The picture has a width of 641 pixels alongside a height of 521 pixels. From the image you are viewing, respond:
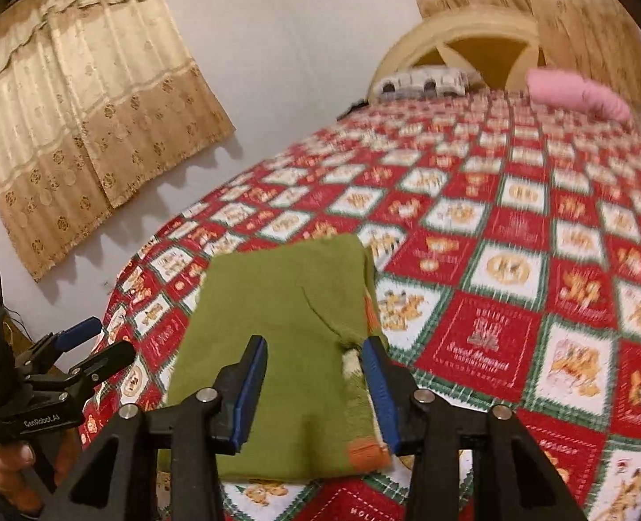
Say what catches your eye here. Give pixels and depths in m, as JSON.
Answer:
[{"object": "bedspread", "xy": [509, 322], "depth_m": 0.193}, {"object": "green garment", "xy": [283, 344], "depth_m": 0.208}]

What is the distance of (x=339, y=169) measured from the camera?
0.603 metres

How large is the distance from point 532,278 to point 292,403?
25.7 centimetres

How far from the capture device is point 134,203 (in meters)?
1.283

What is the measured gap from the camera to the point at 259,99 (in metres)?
1.692

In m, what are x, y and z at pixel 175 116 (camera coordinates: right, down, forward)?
(-0.847, -0.870, 1.288)

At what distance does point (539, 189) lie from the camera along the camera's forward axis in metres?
0.331

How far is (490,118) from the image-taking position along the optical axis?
27.03 inches

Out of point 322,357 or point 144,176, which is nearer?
point 322,357

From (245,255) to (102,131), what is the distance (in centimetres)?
137.4

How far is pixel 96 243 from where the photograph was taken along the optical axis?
1.149 m

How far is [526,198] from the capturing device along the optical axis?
0.325 m

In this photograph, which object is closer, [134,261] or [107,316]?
[107,316]

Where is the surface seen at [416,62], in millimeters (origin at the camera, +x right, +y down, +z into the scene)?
(636, -1307, 1358)

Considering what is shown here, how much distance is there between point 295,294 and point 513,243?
0.857ft

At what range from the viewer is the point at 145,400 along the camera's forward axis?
0.269 meters

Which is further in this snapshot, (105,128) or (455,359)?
(105,128)

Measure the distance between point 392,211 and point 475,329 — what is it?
0.245 meters
